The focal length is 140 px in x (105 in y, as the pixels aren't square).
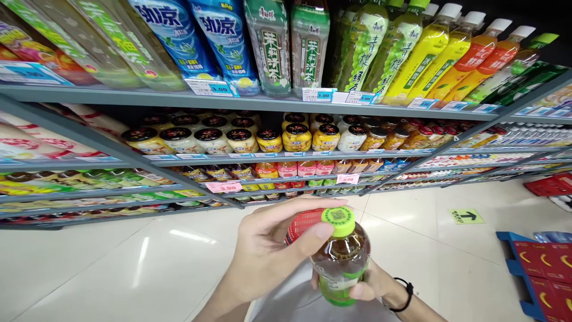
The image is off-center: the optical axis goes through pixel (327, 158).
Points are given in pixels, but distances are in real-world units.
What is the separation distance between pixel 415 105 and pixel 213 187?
38.11 inches

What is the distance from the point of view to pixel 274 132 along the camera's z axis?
19.20 inches

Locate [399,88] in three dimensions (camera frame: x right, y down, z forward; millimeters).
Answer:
(177, -231, 351)

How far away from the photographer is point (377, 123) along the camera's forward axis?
65.8 cm

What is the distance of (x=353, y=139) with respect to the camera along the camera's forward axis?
536 millimetres

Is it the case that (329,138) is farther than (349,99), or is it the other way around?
(329,138)

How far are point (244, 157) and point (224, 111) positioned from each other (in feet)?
0.77

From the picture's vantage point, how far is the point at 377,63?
0.991 ft

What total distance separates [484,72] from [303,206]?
1.845 ft

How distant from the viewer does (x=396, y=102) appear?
38.1 centimetres

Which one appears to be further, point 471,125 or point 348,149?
point 471,125

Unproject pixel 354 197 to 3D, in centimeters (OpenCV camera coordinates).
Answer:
(28.6, 54.5, 154.1)

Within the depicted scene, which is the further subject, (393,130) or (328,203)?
(393,130)

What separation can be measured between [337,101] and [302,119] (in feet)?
0.66

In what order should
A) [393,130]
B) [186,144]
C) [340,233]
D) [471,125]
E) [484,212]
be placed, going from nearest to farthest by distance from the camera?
[340,233]
[186,144]
[393,130]
[471,125]
[484,212]

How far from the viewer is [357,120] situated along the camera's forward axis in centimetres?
55.9

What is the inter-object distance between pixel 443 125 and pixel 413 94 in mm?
399

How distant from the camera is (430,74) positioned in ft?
1.09

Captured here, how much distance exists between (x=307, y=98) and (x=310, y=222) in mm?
1302

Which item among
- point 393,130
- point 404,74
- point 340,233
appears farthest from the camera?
point 393,130

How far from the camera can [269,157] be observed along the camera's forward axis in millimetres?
546

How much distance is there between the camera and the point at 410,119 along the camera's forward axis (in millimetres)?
623

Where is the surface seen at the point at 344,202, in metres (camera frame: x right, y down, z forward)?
(0.016, 0.054, 0.136)
